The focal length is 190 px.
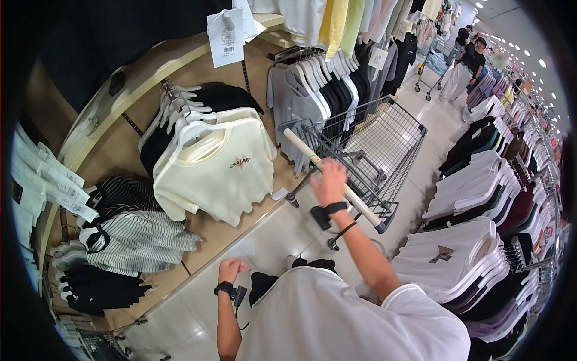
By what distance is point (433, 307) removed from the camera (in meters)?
0.15

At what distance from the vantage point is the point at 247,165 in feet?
2.56

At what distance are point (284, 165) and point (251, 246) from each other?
2.344ft

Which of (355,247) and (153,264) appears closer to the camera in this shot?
(355,247)

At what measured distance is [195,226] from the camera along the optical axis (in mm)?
1286

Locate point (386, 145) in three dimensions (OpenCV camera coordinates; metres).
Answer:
(0.663, -0.216, 1.191)

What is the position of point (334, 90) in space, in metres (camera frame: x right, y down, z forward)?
(0.187, -0.387, 0.764)

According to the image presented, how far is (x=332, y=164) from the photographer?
0.49 m

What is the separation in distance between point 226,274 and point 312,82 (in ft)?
2.63

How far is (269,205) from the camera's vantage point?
4.562ft

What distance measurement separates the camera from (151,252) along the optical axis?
2.195ft

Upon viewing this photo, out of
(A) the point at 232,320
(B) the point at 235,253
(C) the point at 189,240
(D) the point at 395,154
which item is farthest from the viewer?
(B) the point at 235,253

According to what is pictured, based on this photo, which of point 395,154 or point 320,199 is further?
point 395,154

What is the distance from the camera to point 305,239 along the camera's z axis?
139.9cm

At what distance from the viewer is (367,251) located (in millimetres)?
379

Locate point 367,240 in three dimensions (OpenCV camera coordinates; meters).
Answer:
(0.178, 0.155, 0.398)

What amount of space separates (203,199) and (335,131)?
0.72m

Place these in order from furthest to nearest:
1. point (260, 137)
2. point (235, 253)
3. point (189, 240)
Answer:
point (235, 253) > point (189, 240) > point (260, 137)

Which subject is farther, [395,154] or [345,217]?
[395,154]

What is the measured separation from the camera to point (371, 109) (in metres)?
1.02

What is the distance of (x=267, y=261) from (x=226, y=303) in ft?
3.12

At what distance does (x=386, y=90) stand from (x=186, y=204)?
1920mm

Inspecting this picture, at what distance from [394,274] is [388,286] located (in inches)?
1.25
